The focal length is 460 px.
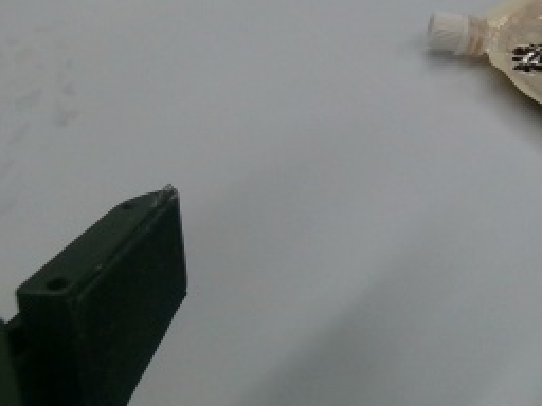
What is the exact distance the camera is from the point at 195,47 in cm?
26.1

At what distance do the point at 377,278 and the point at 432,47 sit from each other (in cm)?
12.9

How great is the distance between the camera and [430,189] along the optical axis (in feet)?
0.583

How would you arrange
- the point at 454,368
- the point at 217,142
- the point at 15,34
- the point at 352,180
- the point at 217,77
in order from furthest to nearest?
the point at 15,34 → the point at 217,77 → the point at 217,142 → the point at 352,180 → the point at 454,368

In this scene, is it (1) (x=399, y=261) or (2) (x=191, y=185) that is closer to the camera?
(1) (x=399, y=261)

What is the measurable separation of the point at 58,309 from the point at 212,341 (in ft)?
0.330

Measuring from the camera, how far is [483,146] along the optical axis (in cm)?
18.5

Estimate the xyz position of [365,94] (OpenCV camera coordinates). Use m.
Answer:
(0.046, -0.053, 0.216)

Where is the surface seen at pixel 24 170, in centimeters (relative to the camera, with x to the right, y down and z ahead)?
(-11.2, -1.5, 22.4)

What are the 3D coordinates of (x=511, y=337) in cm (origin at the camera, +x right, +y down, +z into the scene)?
(7.7, 4.3, 14.0)

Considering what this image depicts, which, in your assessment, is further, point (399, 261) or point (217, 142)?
point (217, 142)

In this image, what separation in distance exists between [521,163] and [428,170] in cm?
3.8

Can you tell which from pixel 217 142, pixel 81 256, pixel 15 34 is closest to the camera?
pixel 81 256

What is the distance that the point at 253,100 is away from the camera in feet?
0.746

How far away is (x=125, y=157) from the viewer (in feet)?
0.716

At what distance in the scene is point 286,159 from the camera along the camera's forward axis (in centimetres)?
20.1

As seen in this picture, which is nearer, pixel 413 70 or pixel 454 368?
pixel 454 368

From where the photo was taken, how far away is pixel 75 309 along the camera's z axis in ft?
0.213

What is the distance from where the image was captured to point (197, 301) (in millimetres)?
169

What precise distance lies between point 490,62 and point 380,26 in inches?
2.54

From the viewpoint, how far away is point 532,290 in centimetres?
14.7

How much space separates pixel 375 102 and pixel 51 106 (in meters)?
0.166

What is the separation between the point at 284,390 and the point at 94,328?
0.300 ft
